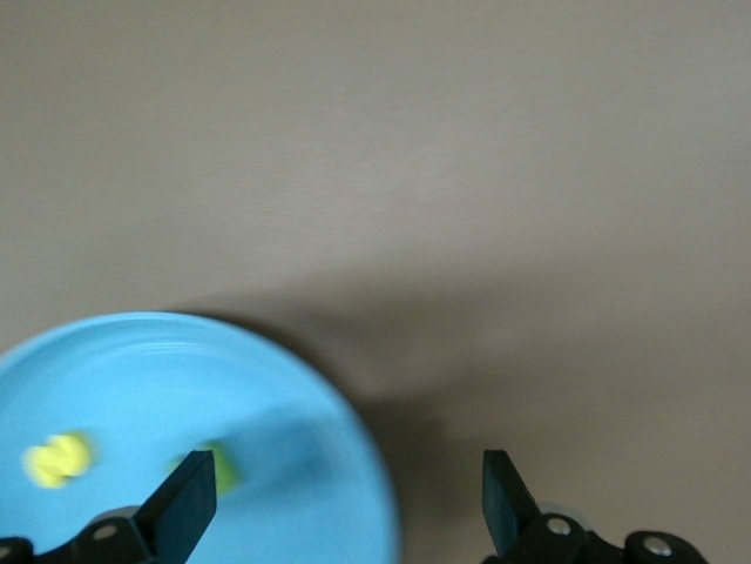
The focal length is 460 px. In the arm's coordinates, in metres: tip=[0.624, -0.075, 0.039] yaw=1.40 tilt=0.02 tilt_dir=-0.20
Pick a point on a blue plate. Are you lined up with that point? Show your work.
Blue plate: pixel (155, 387)
Where the gripper would land: (354, 434)
Gap right in the image ≈ -0.090 m
Gap up in the image ≈ 0.015 m
Image right, in the arm's axes = (cos(yaw), sin(yaw)) = (cos(1.40), sin(1.40)) = (0.170, 0.985)
Image up, in the arm's axes = (-sin(yaw), cos(yaw)) = (-0.985, 0.170)
Move = gap right · image right + gap up · image up = -0.090 · (0.170, 0.985) + 0.015 · (-0.985, 0.170) = (-0.030, -0.086) m
New position = tip + move = (0.624, -0.075) + (-0.030, -0.086) = (0.594, -0.161) m
Distance to move = √((-0.030)² + (-0.086)²) = 0.091 m
Lined up (within 0.02 m)? 0.091 ≥ 0.02, so no
